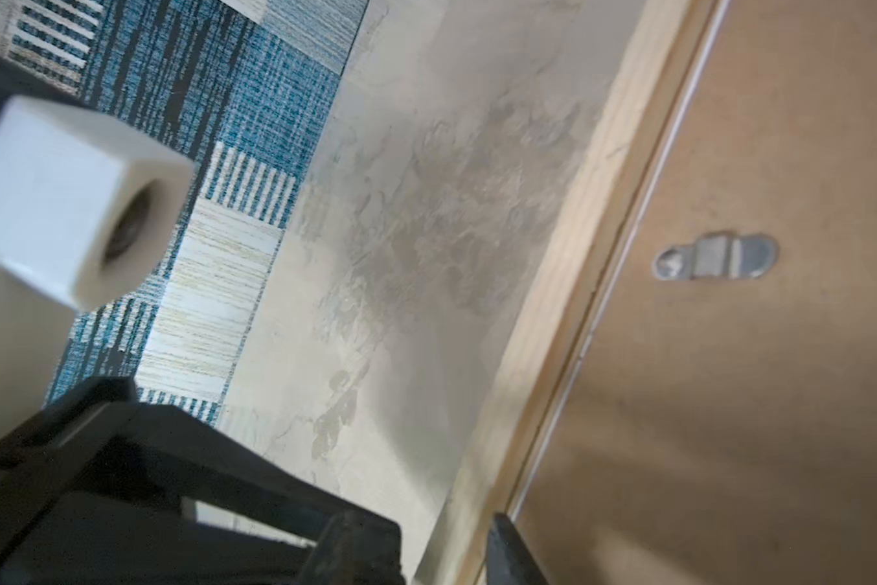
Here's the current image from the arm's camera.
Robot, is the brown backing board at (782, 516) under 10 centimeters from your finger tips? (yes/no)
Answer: yes
